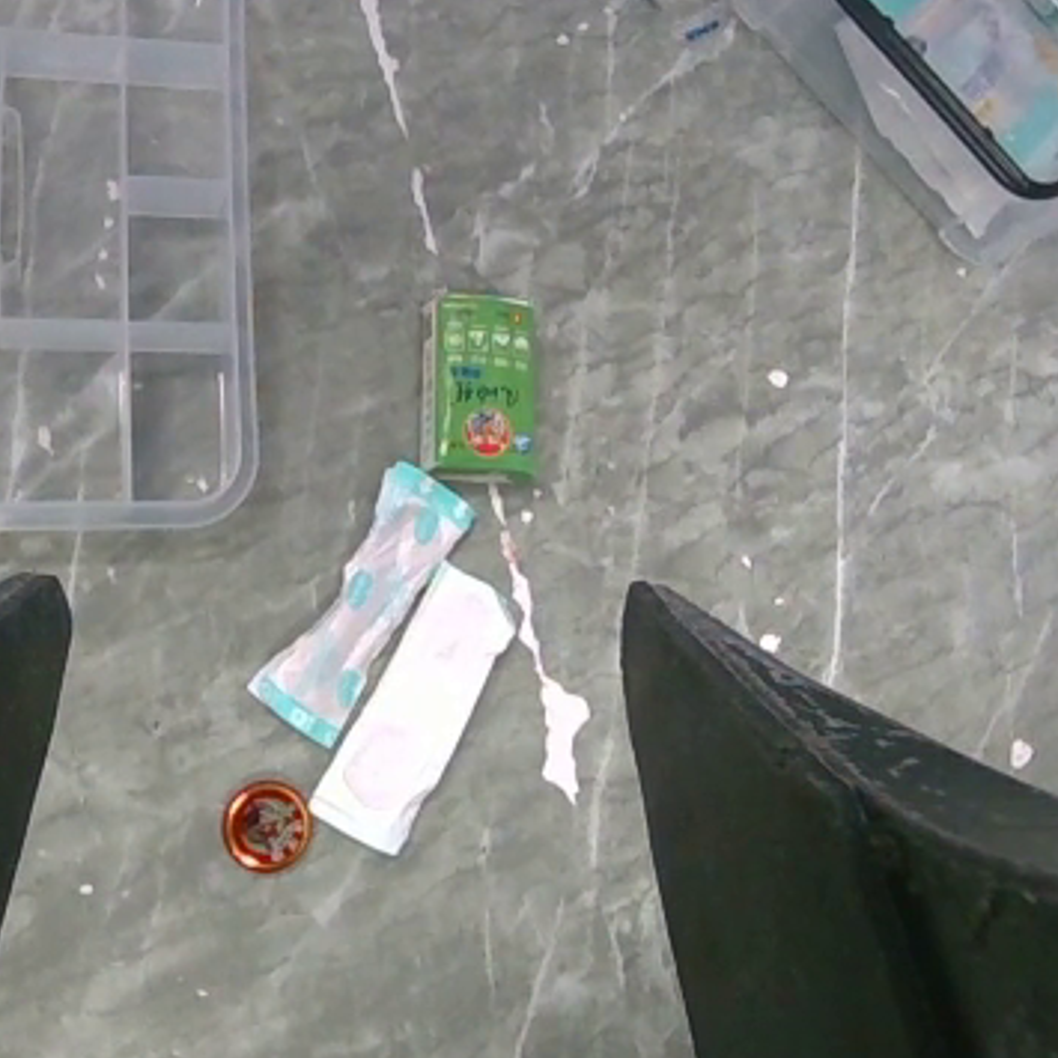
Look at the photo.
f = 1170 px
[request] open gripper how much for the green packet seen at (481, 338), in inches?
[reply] 1.4
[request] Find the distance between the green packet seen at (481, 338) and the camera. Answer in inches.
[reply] 14.5
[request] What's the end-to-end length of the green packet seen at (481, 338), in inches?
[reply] 2.3
